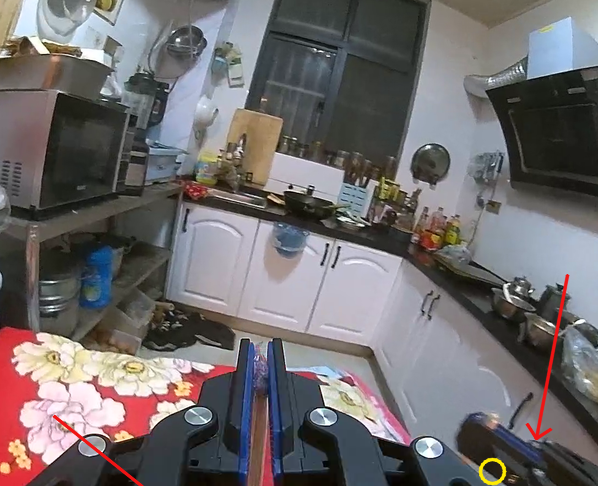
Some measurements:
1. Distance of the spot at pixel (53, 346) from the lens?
Its depth is about 47.1 cm.
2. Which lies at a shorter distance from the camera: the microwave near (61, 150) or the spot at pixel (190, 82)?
The microwave near (61, 150) is nearer the lens.
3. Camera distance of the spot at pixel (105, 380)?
46.0 cm, roughly.
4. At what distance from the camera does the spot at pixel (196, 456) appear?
About 6.2 cm from the camera.
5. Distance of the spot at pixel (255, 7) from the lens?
I'd say 194.2 cm.
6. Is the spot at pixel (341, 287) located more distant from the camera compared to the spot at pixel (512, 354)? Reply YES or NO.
YES.
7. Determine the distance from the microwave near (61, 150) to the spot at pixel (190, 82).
Roughly 139.9 cm.
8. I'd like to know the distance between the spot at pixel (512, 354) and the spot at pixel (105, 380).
About 104.8 cm apart.
